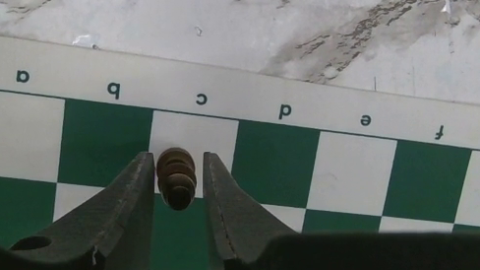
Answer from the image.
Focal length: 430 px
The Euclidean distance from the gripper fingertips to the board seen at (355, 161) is 9.0 cm.
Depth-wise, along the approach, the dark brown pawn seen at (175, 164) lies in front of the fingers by 0.6 cm.
